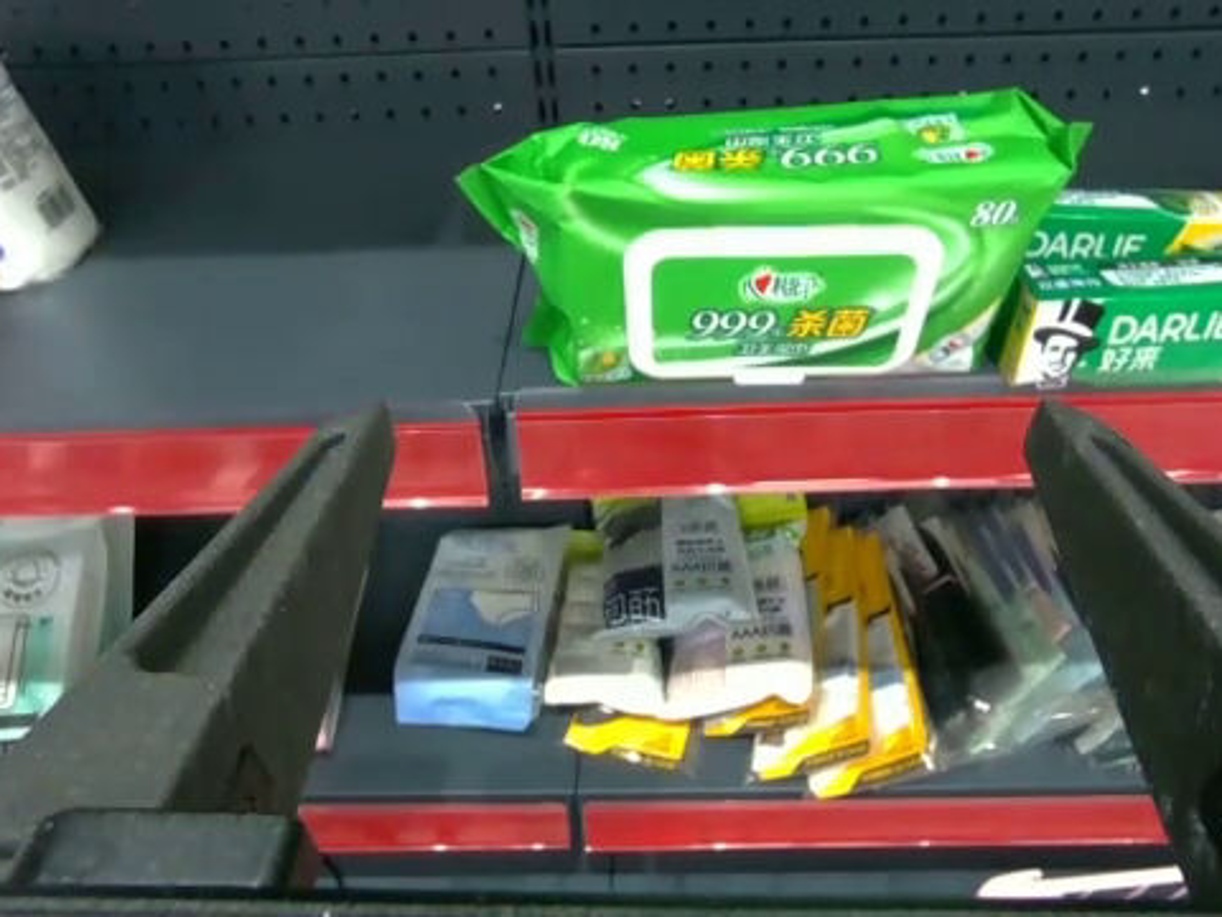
Pushing the green wipes pack away from the red edge strip: left or right, camera view? -> Right
Rotate this image 180 degrees: would the green wipes pack then appear lower than the red edge strip? -> Yes
From the camera's view, is it untrue that the green wipes pack is not to the right of the red edge strip? -> Yes
